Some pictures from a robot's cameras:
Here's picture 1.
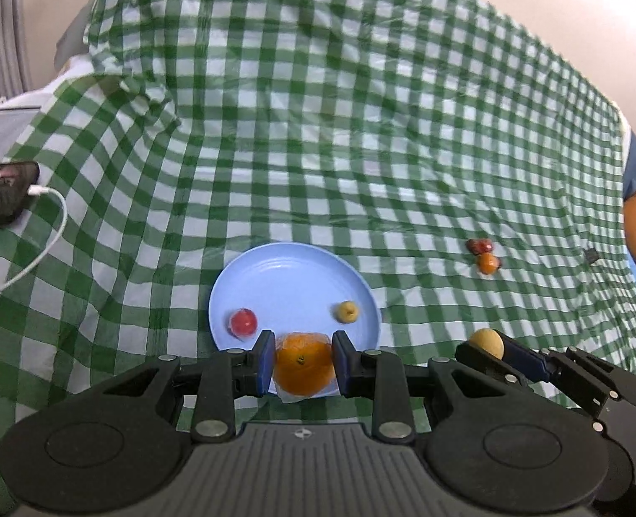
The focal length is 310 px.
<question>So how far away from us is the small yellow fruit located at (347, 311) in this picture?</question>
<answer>Approximately 37.1 cm.</answer>
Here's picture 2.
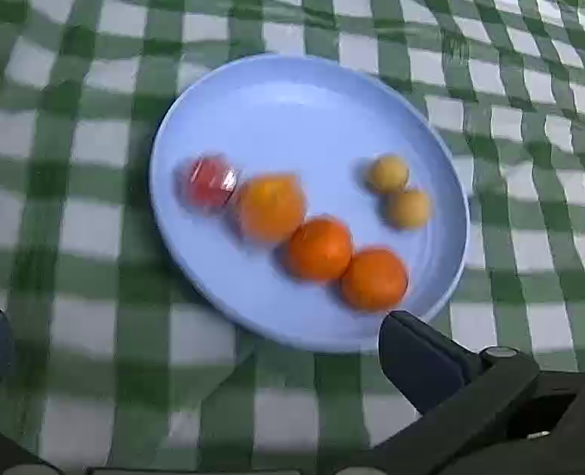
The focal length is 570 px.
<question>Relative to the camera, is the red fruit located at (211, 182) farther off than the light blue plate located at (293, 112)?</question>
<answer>No.</answer>
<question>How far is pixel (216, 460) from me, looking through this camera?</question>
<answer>Approximately 26.6 cm.</answer>
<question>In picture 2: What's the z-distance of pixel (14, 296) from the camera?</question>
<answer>Approximately 26.4 cm.</answer>
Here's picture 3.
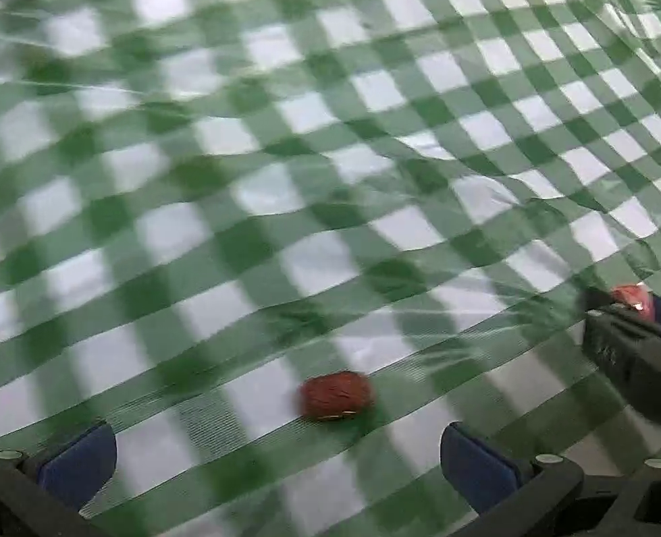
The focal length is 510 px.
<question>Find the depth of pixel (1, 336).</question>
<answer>Approximately 23.5 cm.</answer>
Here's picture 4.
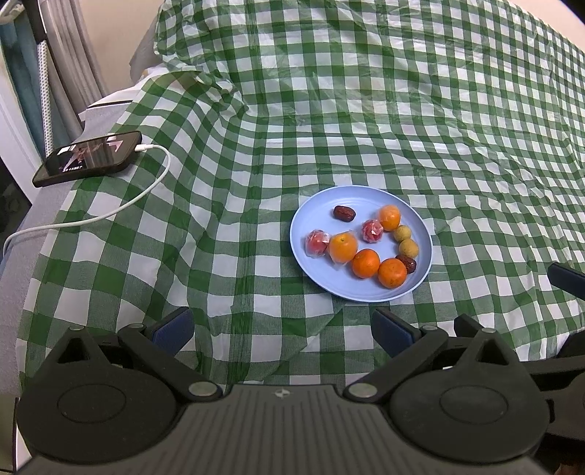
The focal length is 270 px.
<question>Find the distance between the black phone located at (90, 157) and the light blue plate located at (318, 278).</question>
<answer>Approximately 32.9 cm.</answer>
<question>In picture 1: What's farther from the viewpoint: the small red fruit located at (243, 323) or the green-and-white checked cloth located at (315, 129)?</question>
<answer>The green-and-white checked cloth.</answer>
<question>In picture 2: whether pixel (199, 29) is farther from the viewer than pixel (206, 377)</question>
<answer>Yes.</answer>
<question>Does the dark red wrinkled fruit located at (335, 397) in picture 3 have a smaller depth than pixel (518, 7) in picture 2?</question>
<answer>Yes.</answer>
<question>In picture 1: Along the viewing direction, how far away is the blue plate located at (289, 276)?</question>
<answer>Approximately 39.6 cm.</answer>
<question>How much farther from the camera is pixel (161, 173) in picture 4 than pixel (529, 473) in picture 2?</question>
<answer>25.8 cm.</answer>
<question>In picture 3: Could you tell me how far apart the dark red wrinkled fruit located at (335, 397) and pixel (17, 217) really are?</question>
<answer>Approximately 22.9 cm.</answer>
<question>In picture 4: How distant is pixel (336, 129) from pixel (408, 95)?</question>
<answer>Approximately 20.8 cm.</answer>
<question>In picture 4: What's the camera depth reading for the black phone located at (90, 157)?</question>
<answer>Approximately 25.9 cm.</answer>
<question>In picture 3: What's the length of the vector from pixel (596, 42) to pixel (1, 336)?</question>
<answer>Approximately 55.8 cm.</answer>
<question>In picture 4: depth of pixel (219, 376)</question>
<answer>Approximately 25.8 cm.</answer>
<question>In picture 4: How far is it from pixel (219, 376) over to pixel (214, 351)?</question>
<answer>Approximately 2.9 cm.</answer>
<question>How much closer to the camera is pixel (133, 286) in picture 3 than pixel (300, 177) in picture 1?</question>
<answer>26.5 cm.</answer>
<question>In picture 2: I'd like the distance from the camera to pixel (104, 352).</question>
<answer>Approximately 26.9 cm.</answer>
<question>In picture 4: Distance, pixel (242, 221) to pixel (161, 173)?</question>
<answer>Approximately 14.2 cm.</answer>
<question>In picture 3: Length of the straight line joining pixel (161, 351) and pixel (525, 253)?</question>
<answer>Approximately 21.8 cm.</answer>
